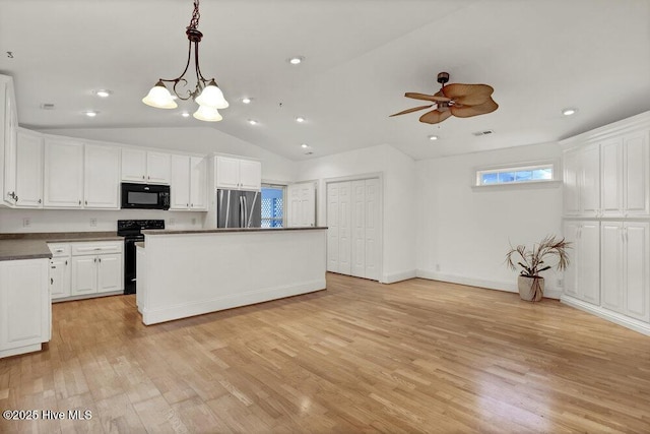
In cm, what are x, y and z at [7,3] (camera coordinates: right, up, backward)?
(-204, 137, -201)

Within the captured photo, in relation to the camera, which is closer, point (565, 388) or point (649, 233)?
point (565, 388)

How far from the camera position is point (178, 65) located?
10.5 ft

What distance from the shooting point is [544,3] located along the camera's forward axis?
2496 mm

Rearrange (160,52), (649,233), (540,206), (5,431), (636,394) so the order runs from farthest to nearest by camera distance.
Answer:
(540,206) > (649,233) > (160,52) > (636,394) > (5,431)

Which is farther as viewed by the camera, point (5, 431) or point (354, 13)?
point (354, 13)

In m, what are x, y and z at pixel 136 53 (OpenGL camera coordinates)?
(-1.72, 1.49, -2.84)

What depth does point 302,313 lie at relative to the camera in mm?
4078

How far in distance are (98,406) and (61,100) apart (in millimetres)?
3553

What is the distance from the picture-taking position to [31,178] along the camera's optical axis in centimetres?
442

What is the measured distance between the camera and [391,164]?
607 cm

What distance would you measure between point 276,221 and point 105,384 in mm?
5768

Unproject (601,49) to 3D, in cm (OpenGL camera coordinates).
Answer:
(259, 157, -291)

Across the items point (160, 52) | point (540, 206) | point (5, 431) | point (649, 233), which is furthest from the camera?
point (540, 206)

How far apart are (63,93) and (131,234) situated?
2.37m

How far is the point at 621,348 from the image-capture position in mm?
3070

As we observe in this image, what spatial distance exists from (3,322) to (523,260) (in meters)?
6.63

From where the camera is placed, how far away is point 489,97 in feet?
9.27

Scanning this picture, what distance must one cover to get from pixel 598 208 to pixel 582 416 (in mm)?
3216

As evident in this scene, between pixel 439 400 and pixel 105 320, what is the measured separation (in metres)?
3.77

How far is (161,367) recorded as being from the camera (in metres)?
2.57

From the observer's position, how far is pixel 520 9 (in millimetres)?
2586

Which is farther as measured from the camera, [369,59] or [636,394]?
[369,59]
